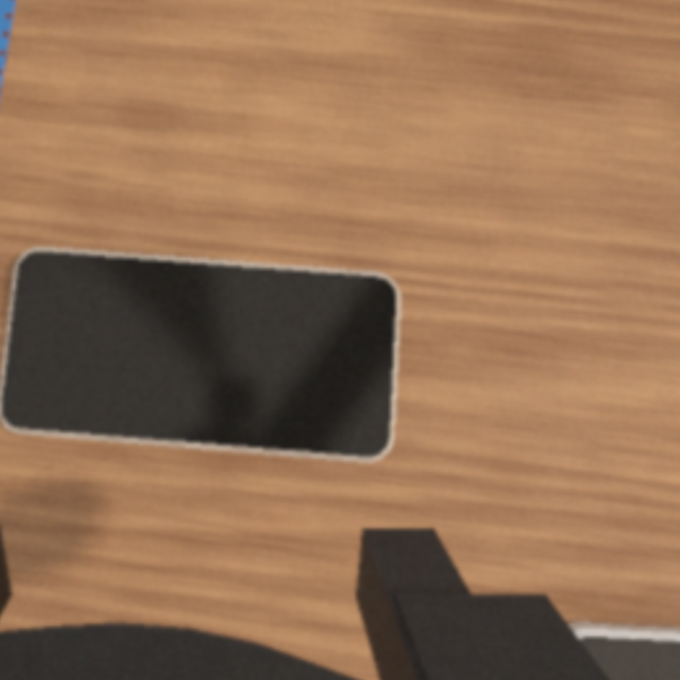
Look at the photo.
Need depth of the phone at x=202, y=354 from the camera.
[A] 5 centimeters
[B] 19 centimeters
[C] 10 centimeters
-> B
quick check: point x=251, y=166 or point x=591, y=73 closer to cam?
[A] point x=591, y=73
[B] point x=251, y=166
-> B
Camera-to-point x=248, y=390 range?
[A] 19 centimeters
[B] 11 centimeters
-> A
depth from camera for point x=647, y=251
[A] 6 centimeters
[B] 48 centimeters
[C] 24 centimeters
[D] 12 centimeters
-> C
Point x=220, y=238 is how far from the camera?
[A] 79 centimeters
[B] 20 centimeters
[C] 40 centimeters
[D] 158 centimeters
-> B
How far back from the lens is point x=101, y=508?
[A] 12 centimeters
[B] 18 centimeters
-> B
